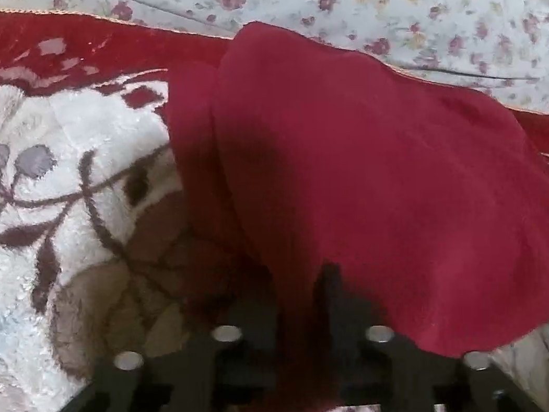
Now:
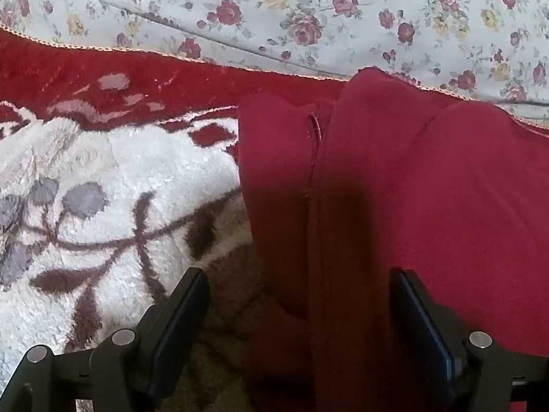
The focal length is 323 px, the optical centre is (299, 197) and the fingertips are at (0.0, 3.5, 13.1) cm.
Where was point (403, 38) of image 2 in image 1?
[323, 7]
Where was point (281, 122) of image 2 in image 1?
[200, 86]
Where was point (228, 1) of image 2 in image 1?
out of view
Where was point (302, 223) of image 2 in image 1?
[217, 174]
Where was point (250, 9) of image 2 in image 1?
out of view
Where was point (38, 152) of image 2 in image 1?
out of view
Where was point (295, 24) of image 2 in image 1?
out of view
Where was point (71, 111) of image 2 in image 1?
[15, 78]
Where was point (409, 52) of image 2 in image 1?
[328, 19]
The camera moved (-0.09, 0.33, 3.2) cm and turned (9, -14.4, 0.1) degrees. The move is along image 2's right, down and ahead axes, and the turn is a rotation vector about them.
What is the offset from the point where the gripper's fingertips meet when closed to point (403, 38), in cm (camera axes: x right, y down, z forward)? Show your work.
Match in image 1: (323, 7)
Lens distortion: too large to triangulate
Estimated depth ≈ 28.4 cm
Right of the camera ≈ 10.4 cm
Down from the camera ≈ -15.9 cm
Offset = (right, down, depth) - fingertips = (10.4, -15.9, 28.4) - (0.0, 3.5, 13.1) = (10.4, -19.4, 15.3) cm
Between the fingers? no
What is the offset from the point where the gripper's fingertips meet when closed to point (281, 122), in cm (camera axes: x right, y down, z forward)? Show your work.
Match in image 1: (200, 86)
Lens distortion: too large to triangulate
Estimated depth ≈ 19.1 cm
Right of the camera = (x - centre x) × depth / focal length = (281 - 299) × 19.1 / 323 = -1.1 cm
Down from the camera = (y - centre y) × depth / focal length = (122 - 197) × 19.1 / 323 = -4.4 cm
Offset = (right, down, depth) - fingertips = (-1.1, -4.4, 19.1) - (0.0, 3.5, 13.1) = (-1.1, -7.9, 6.0) cm
Between the fingers? no
